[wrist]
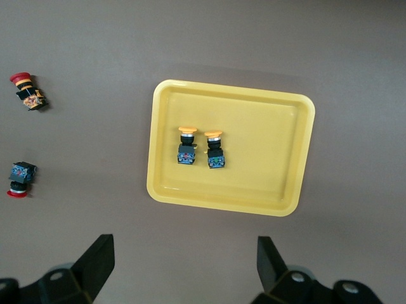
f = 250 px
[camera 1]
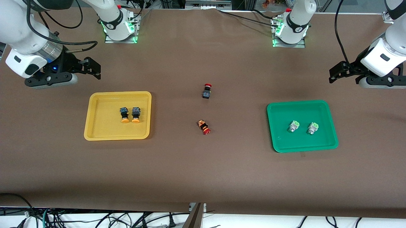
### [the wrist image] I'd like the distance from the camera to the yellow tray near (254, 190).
0.555 metres

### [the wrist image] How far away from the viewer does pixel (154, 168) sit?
0.532 metres

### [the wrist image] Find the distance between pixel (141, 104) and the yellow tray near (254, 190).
0.314 metres

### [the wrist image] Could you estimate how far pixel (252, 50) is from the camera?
0.503 metres

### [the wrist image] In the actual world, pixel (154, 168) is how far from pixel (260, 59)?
0.319 metres

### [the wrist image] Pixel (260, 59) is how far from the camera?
0.505 metres

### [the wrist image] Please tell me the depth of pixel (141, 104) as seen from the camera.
0.534 metres

